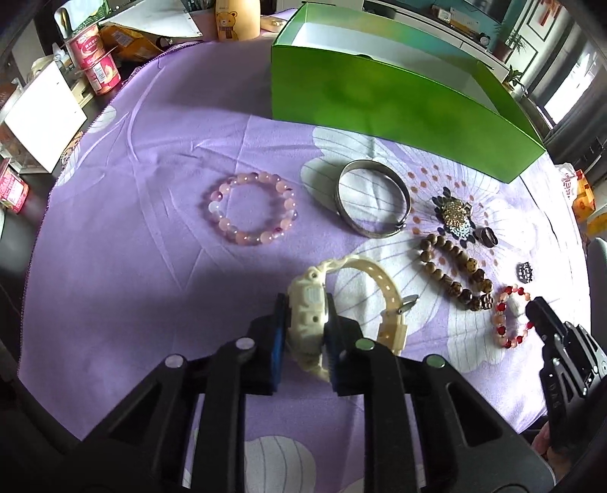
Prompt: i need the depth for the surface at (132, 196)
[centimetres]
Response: The distance from the camera to the surface at (132, 196) is 14.6 centimetres.

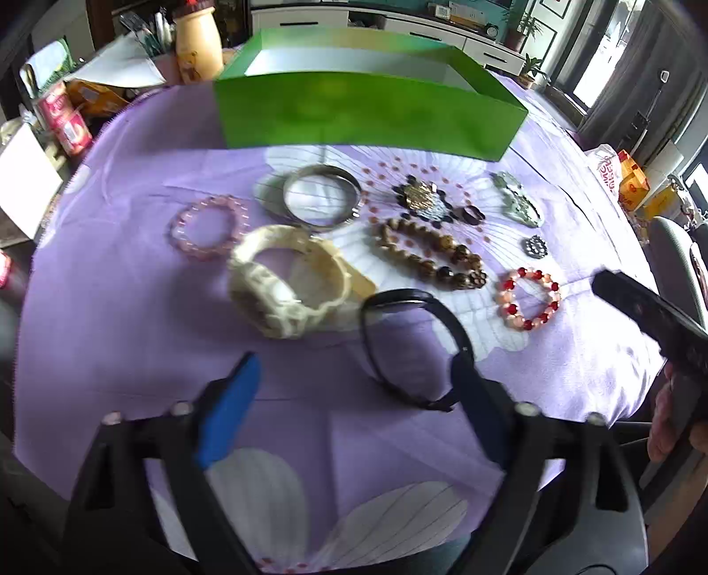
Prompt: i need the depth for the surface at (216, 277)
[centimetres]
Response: The distance from the camera to the surface at (216, 277) is 15.7 centimetres.

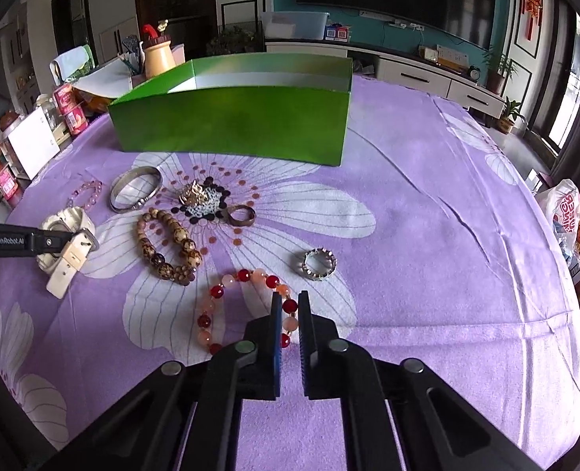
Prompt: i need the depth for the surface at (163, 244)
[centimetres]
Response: The distance from the camera to the surface at (163, 244) is 16.5 centimetres.

